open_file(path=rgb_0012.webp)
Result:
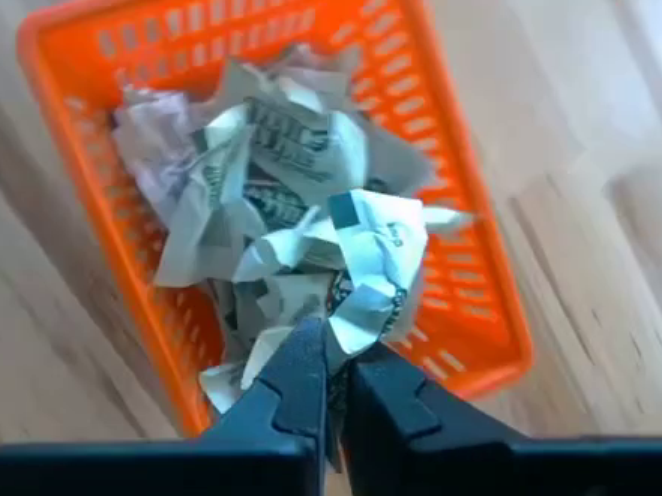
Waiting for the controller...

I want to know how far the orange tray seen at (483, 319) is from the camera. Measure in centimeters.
17.8 centimeters
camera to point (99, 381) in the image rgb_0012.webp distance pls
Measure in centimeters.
18.6 centimeters
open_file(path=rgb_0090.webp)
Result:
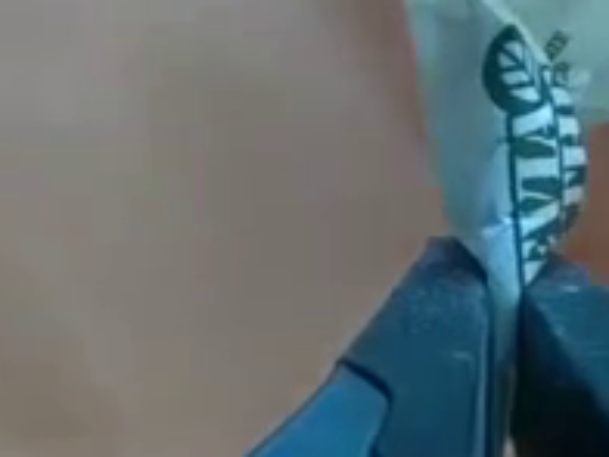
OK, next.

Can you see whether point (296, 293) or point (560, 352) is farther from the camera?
point (296, 293)
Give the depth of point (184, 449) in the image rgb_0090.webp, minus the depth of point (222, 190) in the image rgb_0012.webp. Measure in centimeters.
5.1 centimeters
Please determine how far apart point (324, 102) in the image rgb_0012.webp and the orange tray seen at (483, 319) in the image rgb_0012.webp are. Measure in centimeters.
9.4 centimeters
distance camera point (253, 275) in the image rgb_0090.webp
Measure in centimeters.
20.4 centimeters
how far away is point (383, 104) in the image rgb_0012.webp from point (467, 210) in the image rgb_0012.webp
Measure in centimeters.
5.0 centimeters
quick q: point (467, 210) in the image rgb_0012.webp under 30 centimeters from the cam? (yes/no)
yes
